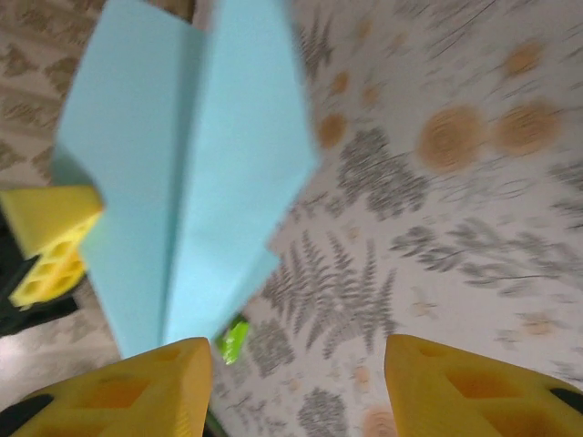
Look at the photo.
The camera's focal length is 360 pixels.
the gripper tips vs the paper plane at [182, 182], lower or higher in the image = lower
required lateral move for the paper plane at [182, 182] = left
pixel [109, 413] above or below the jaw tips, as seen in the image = below
